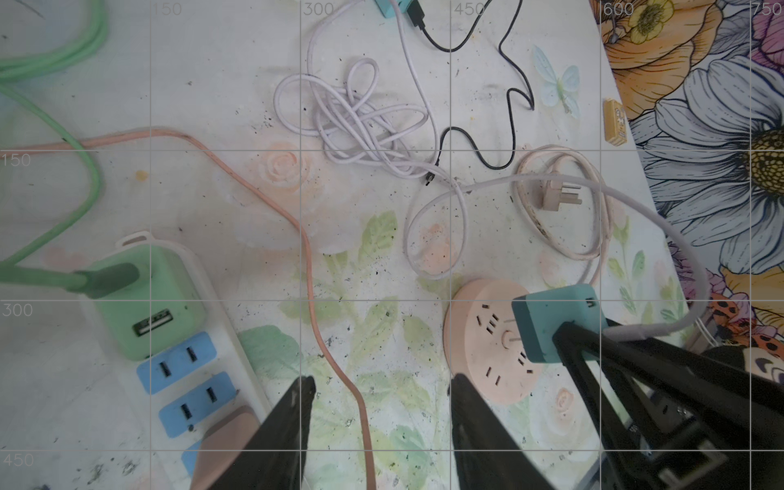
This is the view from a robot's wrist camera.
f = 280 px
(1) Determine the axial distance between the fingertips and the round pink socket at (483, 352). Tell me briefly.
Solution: Roughly 10.5 cm.
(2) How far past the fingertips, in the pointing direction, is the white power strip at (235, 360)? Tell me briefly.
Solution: Estimated 5.2 cm.
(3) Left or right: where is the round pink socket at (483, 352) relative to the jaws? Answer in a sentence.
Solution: That's right.
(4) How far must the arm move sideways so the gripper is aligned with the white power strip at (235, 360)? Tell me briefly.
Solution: About 8.3 cm left, I think.
